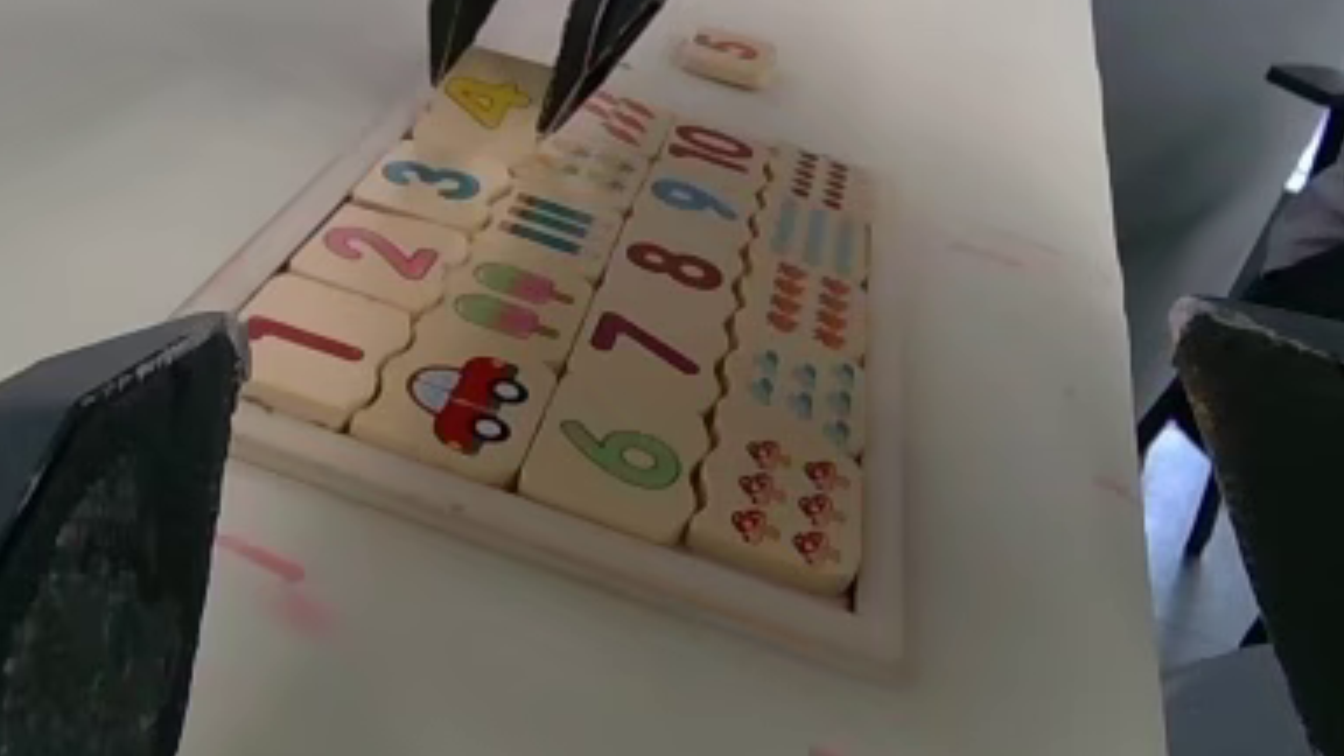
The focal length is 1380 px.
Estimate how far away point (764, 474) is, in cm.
24.0
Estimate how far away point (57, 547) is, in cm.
6.8
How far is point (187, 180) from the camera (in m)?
0.282
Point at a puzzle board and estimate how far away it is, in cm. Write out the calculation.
Pixel: (589, 351)
Edge pixels: (275, 221), (898, 431)
Apparent span = sqrt((898 - 275)^2 + (431 - 221)^2) = 657 px
Actual span ≈ 13.0 cm
Distance from the camera = focal length * actual span / apparent span = 1380 * 13.0 / 657 = 27.3 cm
